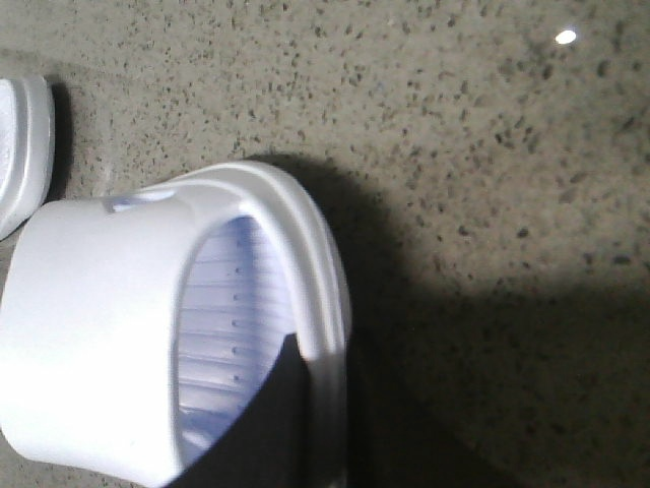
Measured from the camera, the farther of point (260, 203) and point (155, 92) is point (155, 92).
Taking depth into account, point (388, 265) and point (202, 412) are 0.072m apart.
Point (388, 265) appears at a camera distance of 0.132m.
